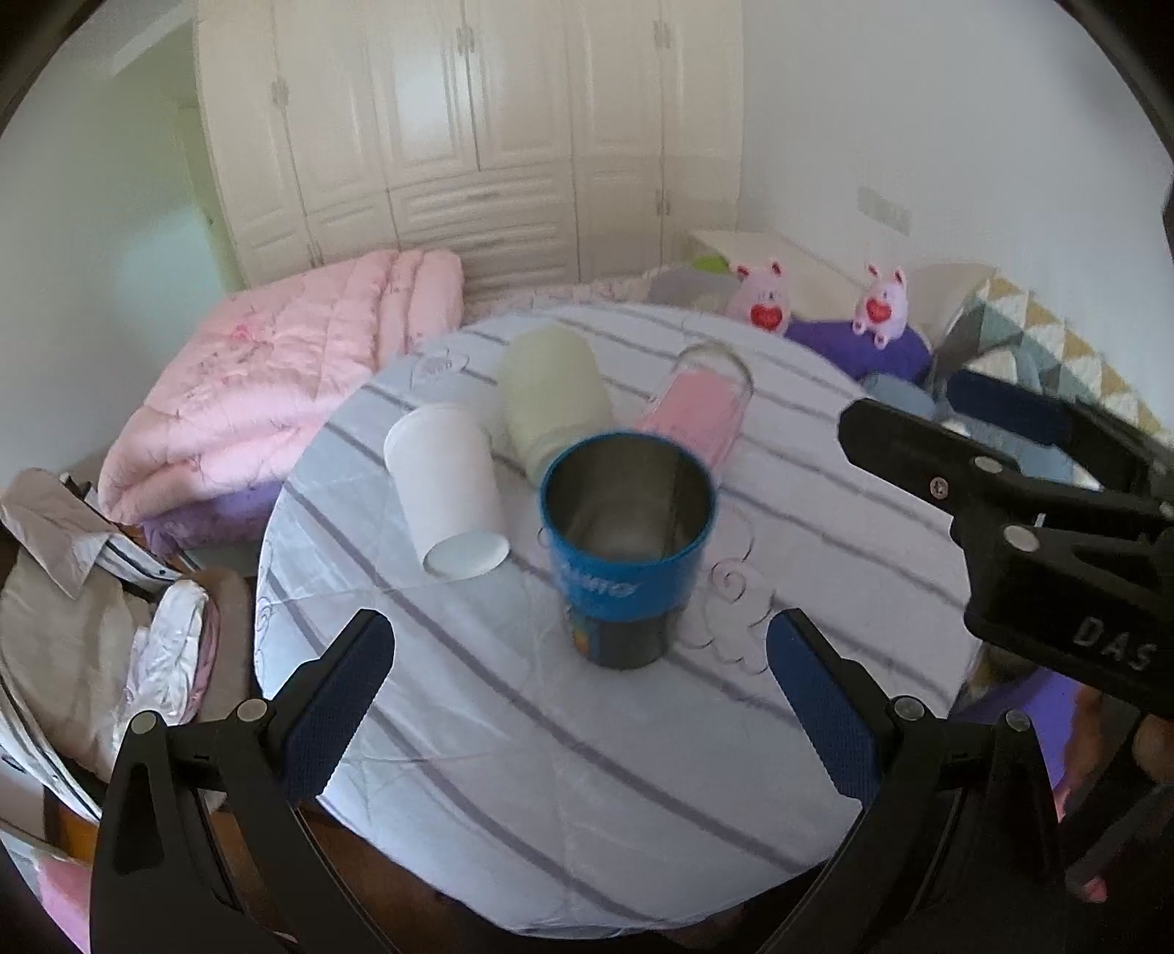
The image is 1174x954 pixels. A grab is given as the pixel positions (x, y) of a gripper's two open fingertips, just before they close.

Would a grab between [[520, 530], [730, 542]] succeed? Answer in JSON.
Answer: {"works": true}

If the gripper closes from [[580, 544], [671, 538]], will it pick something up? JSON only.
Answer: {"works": false, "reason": "too_narrow"}

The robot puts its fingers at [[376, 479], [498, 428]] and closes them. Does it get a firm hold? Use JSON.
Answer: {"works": true}

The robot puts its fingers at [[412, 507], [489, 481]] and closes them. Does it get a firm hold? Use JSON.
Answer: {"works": false, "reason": "too_narrow"}

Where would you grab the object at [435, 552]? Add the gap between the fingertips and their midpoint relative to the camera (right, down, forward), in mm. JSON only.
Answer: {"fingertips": [[387, 516], [514, 473]], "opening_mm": 84, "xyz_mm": [-77, 7, 268]}

